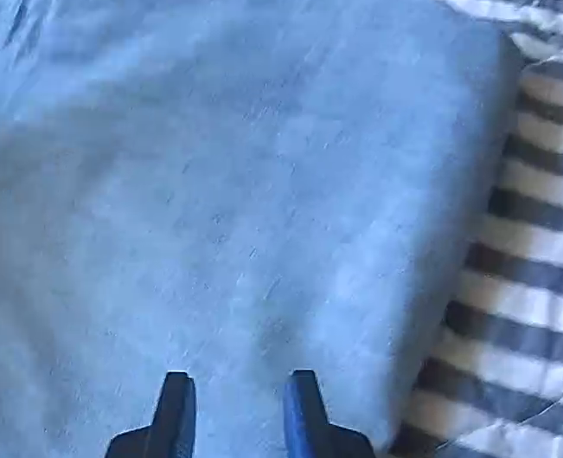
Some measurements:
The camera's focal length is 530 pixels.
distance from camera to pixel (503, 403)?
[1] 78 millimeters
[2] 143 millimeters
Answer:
2
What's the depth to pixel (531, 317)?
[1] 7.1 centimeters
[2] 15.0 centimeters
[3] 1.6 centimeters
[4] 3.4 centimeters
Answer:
2
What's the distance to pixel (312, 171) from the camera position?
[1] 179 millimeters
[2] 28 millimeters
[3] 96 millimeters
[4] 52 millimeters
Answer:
1
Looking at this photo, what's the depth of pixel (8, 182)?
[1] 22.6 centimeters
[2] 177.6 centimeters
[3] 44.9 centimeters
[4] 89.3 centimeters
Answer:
1
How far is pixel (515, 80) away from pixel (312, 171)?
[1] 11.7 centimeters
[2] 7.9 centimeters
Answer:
2
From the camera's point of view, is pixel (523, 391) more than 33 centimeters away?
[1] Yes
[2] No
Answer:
2
